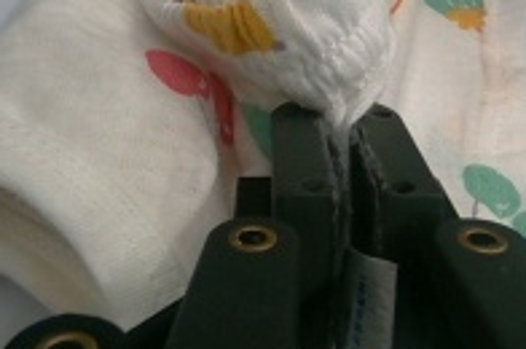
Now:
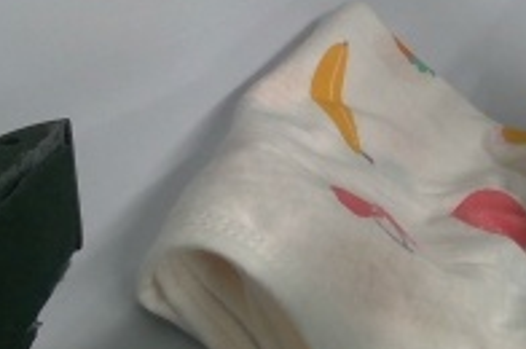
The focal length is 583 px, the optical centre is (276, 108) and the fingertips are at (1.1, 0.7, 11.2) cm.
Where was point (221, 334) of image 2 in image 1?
[41, 265]
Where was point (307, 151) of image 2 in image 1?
[114, 5]
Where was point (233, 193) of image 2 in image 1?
out of view
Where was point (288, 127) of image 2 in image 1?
out of view
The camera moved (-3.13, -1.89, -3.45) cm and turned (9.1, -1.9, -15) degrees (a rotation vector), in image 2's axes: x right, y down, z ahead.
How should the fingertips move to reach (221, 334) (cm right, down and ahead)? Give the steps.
Same point in image 1: (41, 265)
Lens distortion: small
With the camera's turn undone = (41, 265) rotated by (-9.1, 1.9, 15) degrees = (6, 298)
Shift in x = 6 - 221 = -215 px
Pixels from centre = 6 - 276 = -270 px
Depth = (focal length × move right - pixels from centre × move ahead) / shift = (583 × (-3.13) - (-270) × (-3.45)) / (-215) = (-1824.79 - 931.5) / (-215) = -2756.29 / (-215) = 12.8 cm
Right of the camera = (x - centre x) × depth / focal length = (221 - 276) × 12.8 / 583 = -1.2 cm
Down from the camera = (y - centre y) × depth / focal length = (334 - 108) × 12.8 / 583 = 5.0 cm
From the fingertips = (right, down, depth) - fingertips = (-1.2, 5.0, 12.8) - (1.1, 0.7, 11.2) = (-2.3, 4.3, 1.6) cm
Is that point where the fingertips would close? no
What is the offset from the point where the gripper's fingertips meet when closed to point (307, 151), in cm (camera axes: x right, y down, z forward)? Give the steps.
Same point in image 1: (114, 5)
Lens distortion: small
With the camera's turn undone = (114, 5) rotated by (-9.1, 1.9, 15) degrees = (157, 63)
Shift in x = 157 - 307 = -150 px
Pixels from centre = 157 - 276 = -119 px
Depth = (focal length × move right - pixels from centre × move ahead) / shift = (583 × (-3.13) - (-119) × (-3.45)) / (-150) = (-1824.79 - 410.55) / (-150) = -2235.34 / (-150) = 14.9 cm
Right of the camera = (x - centre x) × depth / focal length = (307 - 276) × 14.9 / 583 = 0.8 cm
Down from the camera = (y - centre y) × depth / focal length = (151 - 108) × 14.9 / 583 = 1.1 cm
From the fingertips = (right, down, depth) - fingertips = (0.8, 1.1, 14.9) - (1.1, 0.7, 11.2) = (-0.3, 0.4, 3.7) cm
Is that point where the fingertips would close? no
